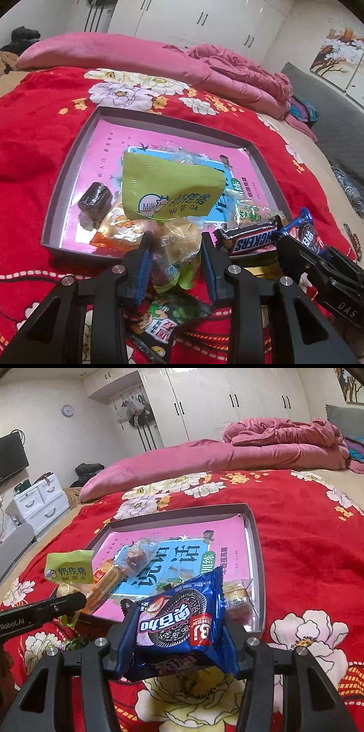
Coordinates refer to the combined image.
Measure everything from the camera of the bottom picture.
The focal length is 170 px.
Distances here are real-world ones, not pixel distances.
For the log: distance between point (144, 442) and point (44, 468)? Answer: 1.999 m
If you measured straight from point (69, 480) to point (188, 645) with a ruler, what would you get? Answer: 2.436 m
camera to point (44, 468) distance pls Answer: 1.359 m
